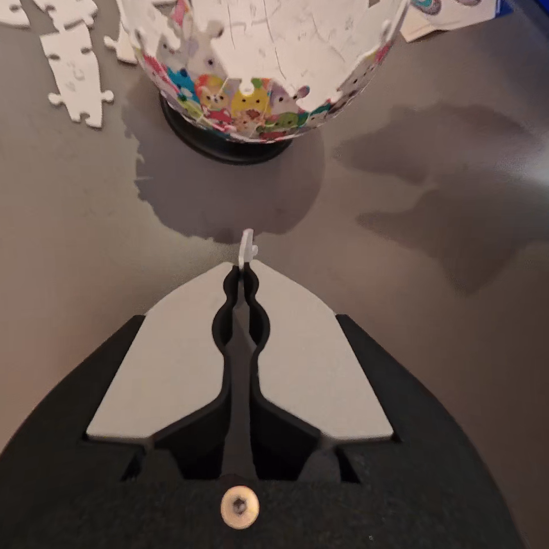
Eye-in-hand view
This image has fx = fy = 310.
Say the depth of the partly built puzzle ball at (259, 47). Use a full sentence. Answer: Measured from the camera, the partly built puzzle ball at (259, 47) is 0.191 m away.
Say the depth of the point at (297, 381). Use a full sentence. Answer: Measured from the camera, the point at (297, 381) is 0.074 m away.
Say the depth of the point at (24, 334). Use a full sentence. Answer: Measured from the camera, the point at (24, 334) is 0.138 m away.
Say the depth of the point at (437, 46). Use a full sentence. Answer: Measured from the camera, the point at (437, 46) is 0.294 m away.
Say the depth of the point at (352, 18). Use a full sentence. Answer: Measured from the camera, the point at (352, 18) is 0.177 m away.
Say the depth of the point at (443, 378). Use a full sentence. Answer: Measured from the camera, the point at (443, 378) is 0.207 m away.
